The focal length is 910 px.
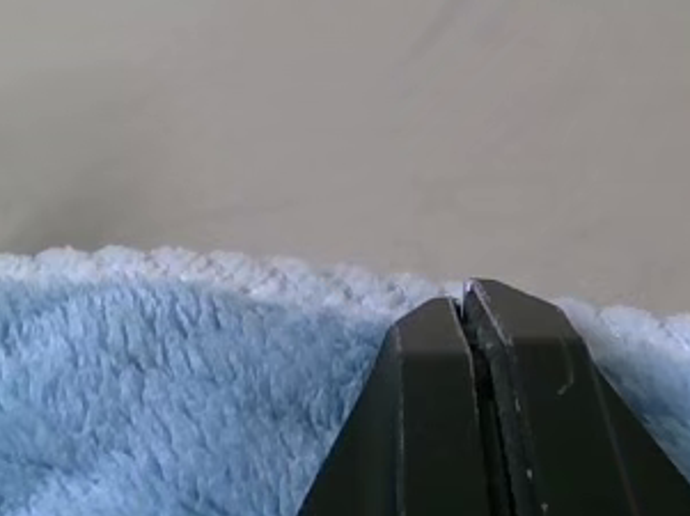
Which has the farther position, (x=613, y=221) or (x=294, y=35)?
(x=294, y=35)

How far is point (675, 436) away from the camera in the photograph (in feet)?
0.28

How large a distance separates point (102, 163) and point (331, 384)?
72mm

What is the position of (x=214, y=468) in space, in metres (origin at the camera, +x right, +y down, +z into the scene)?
(-0.013, 0.021, 0.092)

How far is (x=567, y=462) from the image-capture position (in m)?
0.07

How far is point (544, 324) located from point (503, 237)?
0.03m

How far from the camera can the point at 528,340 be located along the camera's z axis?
78mm

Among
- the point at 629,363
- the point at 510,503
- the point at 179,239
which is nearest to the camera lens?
the point at 510,503

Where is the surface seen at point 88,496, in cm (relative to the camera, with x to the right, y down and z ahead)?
(-2.6, 2.5, 9.3)

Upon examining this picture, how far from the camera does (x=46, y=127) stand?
16.4cm

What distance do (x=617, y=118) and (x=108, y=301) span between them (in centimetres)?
7.4

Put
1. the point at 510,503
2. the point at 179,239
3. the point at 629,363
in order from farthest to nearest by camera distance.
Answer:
the point at 179,239
the point at 629,363
the point at 510,503

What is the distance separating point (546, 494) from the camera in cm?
6.4

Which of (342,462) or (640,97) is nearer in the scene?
(342,462)

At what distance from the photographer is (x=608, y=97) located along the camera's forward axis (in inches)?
5.16

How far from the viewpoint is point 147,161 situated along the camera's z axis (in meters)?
0.15

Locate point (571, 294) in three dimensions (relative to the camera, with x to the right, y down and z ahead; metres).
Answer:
(0.027, 0.004, 0.107)

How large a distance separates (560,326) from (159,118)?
0.10 meters

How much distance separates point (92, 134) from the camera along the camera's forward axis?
159 millimetres

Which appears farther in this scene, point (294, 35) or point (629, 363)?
point (294, 35)

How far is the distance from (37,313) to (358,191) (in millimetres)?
46

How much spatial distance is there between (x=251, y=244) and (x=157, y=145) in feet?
0.12

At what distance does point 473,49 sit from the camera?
14.9cm
